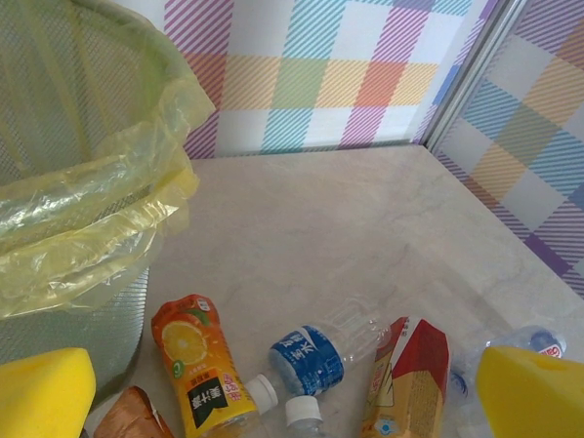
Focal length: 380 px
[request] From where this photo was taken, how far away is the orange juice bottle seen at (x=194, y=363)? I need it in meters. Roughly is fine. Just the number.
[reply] 0.32
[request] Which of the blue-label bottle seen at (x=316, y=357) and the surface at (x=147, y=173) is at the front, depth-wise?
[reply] surface at (x=147, y=173)
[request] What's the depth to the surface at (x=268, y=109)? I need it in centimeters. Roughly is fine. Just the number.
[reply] 63
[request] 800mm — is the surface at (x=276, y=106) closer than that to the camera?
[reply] Yes
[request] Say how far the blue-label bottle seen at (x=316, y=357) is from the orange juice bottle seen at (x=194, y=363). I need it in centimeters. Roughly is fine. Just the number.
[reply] 11
